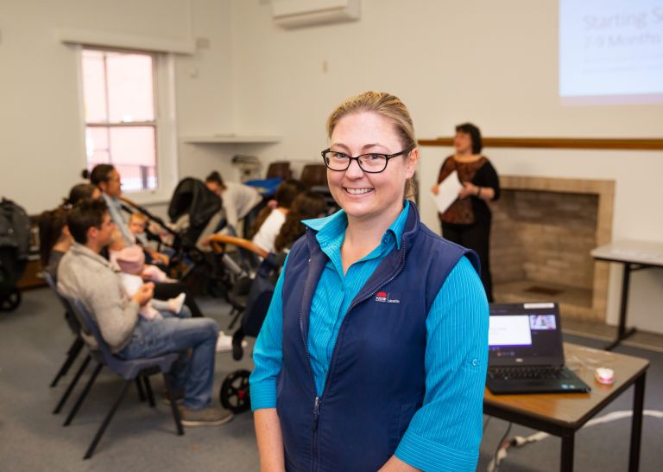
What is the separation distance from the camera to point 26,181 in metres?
6.28

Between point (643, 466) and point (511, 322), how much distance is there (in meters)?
1.11

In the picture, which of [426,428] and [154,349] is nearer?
[426,428]

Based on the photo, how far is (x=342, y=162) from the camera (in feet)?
4.39

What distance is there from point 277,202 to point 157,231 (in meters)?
1.37

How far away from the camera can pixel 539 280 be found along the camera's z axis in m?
5.89

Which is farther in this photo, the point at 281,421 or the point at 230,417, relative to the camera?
the point at 230,417

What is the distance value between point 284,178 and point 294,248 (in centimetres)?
581

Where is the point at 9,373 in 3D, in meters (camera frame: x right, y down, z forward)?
(-1.95, 0.83, 4.12)

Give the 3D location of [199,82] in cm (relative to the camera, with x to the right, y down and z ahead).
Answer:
(-149, -173, 773)

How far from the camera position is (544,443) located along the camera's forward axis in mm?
3152

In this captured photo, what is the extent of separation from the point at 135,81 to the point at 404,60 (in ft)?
9.81

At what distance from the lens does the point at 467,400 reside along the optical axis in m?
1.24

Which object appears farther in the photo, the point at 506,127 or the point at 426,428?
the point at 506,127

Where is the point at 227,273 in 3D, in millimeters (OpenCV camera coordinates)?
(-840, 303, 5516)

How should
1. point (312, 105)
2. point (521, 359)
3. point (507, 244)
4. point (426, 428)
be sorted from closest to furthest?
point (426, 428) < point (521, 359) < point (507, 244) < point (312, 105)

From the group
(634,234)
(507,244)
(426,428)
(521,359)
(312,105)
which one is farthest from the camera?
(312,105)

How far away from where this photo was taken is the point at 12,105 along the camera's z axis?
6145 millimetres

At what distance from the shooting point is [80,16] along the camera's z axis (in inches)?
259

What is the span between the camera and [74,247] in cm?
316

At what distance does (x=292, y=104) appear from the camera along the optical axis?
295 inches

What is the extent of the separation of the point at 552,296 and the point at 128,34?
4.83 m

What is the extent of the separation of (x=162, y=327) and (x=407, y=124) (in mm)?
2218
